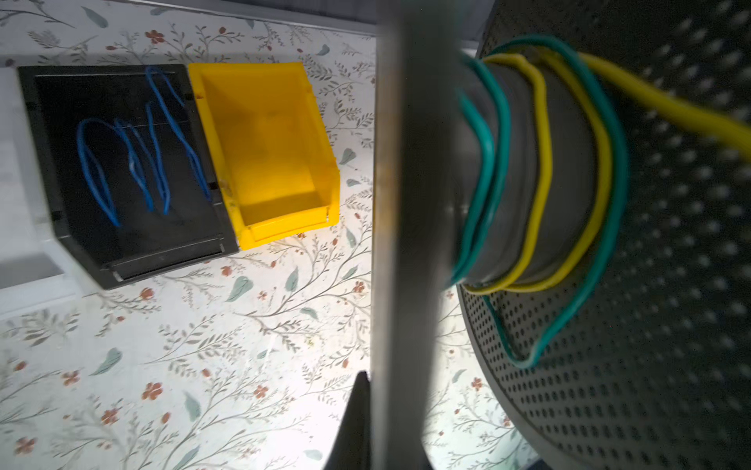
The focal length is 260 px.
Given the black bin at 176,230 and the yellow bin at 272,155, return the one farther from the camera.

yellow bin

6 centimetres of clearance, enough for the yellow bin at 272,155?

No

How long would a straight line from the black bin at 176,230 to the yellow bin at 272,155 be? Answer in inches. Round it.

6

